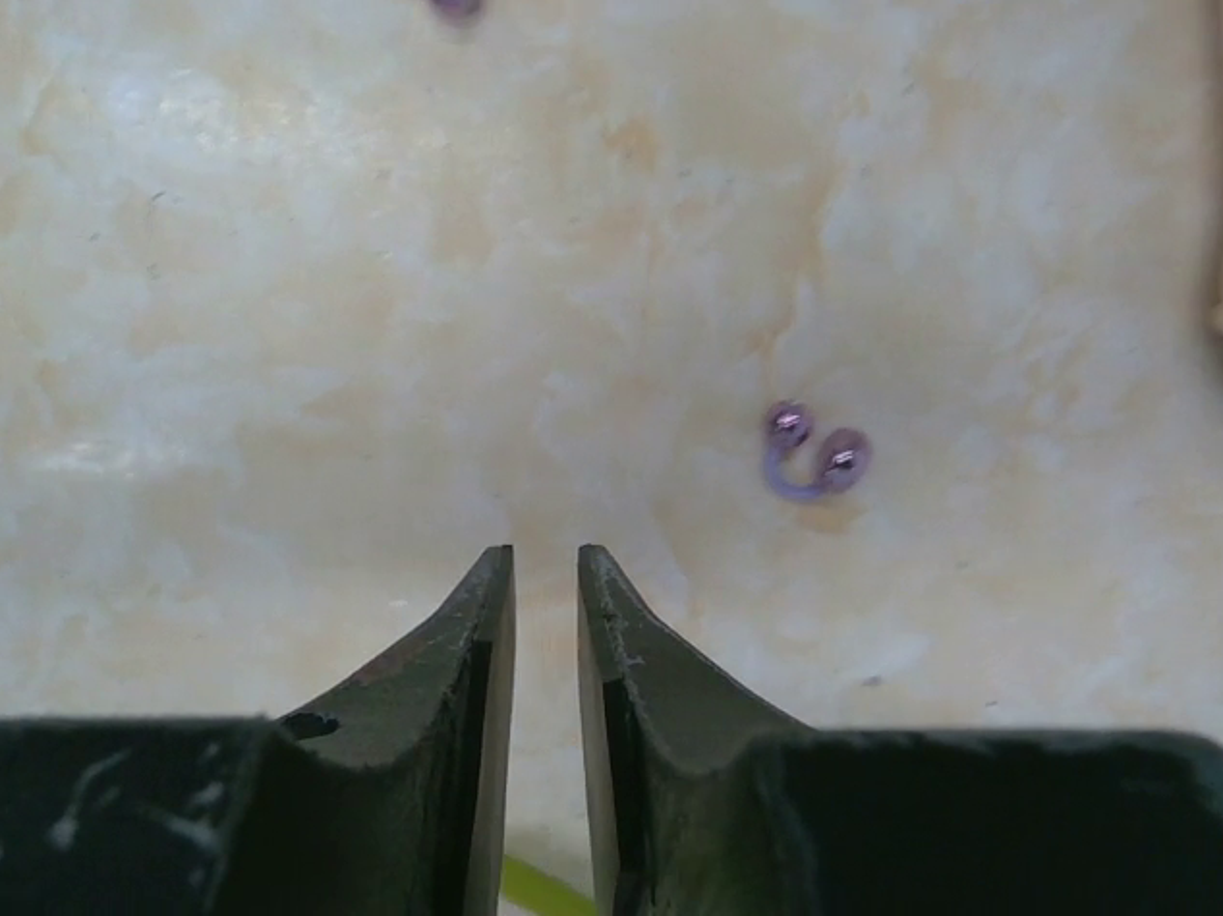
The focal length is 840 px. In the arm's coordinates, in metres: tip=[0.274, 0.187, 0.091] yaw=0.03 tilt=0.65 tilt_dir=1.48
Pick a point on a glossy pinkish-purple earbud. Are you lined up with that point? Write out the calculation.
Glossy pinkish-purple earbud: at (843, 451)
Spot straight below the gripper: (523, 466)
Error right in the picture ≈ 0.089 m
Error up in the picture ≈ 0.003 m
Picture right, in the arm's axes = (cos(yaw), sin(yaw)) = (cos(0.03), sin(0.03)) = (1.000, 0.030)
Picture up, in the arm's axes = (-sin(yaw), cos(yaw)) = (-0.030, 1.000)
Move = error right · picture right + error up · picture up = 0.089 · (1.000, 0.030) + 0.003 · (-0.030, 1.000) = (0.089, 0.006) m
Goal = tip + move = (0.274, 0.187) + (0.089, 0.006) = (0.363, 0.193) m
Distance to move = √(0.089² + 0.006²) = 0.089 m
Lined up (within 0.02 m)? 0.089 ≥ 0.02, so no
